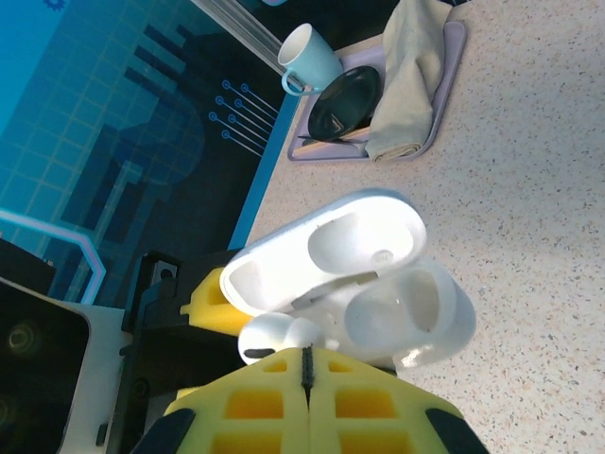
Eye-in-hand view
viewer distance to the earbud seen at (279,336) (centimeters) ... 10
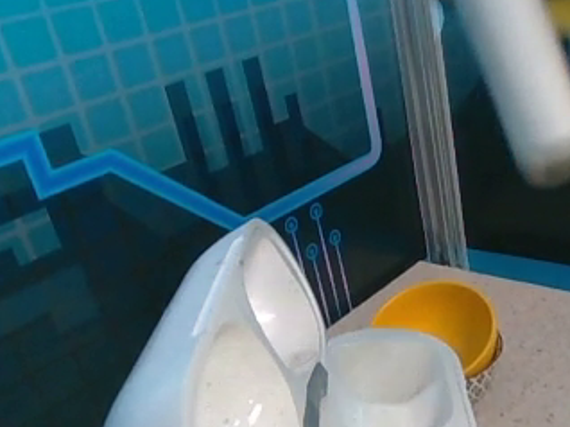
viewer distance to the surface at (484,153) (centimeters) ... 81
